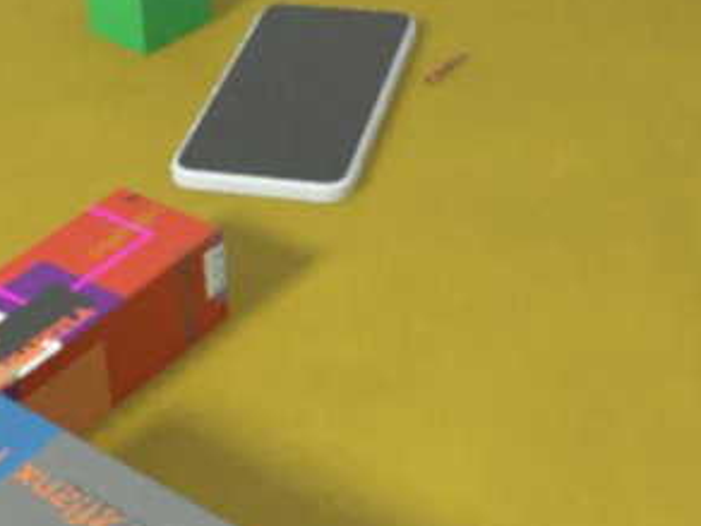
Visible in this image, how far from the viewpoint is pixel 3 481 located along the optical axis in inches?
15.12

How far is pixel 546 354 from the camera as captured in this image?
535 mm

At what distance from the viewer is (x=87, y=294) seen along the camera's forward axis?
1.651 ft

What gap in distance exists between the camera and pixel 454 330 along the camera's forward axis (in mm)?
547

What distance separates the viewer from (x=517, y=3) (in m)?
0.740

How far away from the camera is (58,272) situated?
51.3 cm

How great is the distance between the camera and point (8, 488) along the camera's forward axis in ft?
1.254
